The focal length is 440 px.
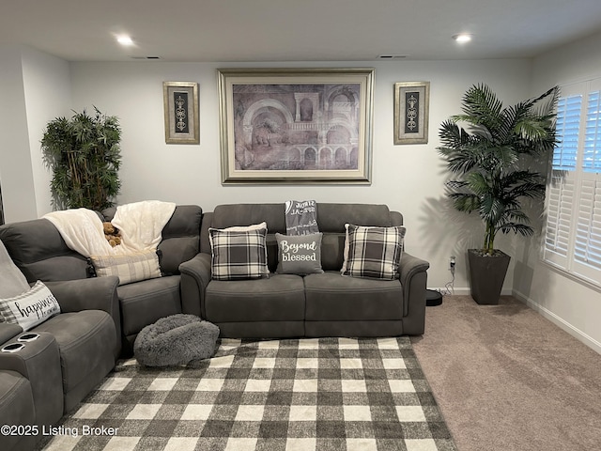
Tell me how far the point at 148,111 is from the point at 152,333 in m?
2.42

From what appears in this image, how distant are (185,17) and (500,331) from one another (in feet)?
11.2

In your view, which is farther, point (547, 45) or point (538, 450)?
point (547, 45)

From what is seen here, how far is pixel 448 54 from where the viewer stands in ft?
13.5

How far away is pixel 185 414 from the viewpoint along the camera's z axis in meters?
2.51

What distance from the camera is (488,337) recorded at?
3584mm

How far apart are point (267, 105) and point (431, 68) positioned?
1.68 metres

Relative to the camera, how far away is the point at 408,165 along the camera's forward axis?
179 inches

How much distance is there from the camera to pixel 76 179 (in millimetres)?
4203

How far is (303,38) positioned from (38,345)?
2775 millimetres

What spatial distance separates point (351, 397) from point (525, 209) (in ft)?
9.42

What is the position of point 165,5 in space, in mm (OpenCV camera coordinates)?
(-800, -1308, 2617)

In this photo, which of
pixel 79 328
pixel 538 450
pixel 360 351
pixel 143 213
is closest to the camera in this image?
pixel 538 450

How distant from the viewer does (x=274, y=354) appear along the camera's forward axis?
3281 mm

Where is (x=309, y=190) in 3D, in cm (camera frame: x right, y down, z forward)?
(9, -37, 459)

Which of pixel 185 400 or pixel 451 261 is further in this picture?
pixel 451 261

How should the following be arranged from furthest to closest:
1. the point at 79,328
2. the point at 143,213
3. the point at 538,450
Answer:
the point at 143,213 > the point at 79,328 > the point at 538,450

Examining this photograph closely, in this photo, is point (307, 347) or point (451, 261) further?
point (451, 261)

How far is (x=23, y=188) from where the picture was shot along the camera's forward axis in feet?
12.8

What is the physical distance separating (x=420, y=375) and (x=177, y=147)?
3166 mm

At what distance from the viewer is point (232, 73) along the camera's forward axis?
4375 mm

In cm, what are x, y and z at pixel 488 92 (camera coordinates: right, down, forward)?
(183, -129, 428)

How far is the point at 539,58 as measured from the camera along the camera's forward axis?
4.20 meters
